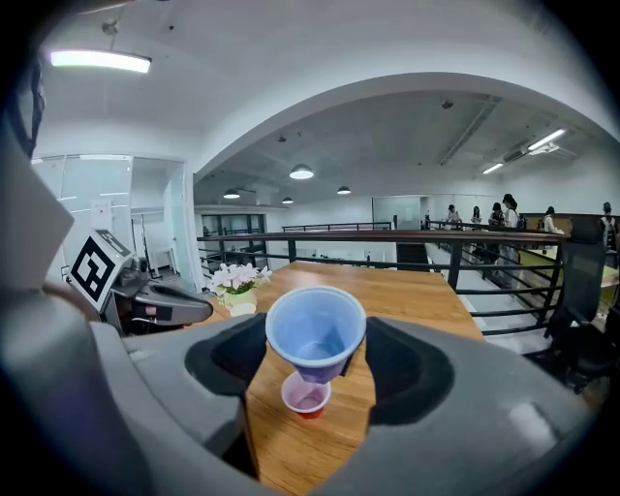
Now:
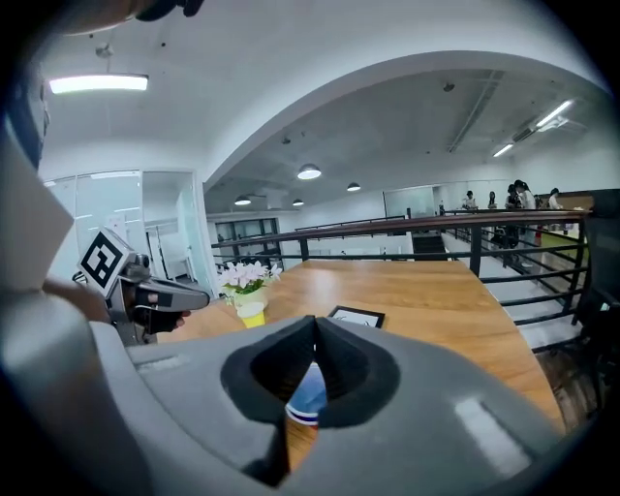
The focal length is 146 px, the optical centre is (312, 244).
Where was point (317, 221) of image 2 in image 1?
[304, 220]
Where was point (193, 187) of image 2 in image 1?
[183, 177]
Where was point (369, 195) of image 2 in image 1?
[358, 199]
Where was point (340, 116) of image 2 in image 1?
[338, 120]
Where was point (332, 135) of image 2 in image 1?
[328, 138]
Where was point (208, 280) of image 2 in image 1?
[191, 273]
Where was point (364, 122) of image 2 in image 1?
[361, 129]
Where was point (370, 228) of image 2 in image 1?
[358, 235]
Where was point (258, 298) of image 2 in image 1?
[248, 299]
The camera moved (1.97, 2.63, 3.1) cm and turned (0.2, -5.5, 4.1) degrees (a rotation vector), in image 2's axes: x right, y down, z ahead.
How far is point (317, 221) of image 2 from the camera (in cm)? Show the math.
Same point in image 1: (304, 220)
Lens distortion: small
Without the rotation = (304, 220) rotated by (-0.2, 5.5, -4.1) degrees = (316, 221)
Parallax in x = 316 - 317 = -1 px, too small to triangulate
Depth by eye ~ 658.1 cm
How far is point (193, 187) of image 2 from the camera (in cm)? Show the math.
Same point in image 1: (183, 177)
Lens distortion: too large to triangulate
Depth by eye ~ 209.4 cm
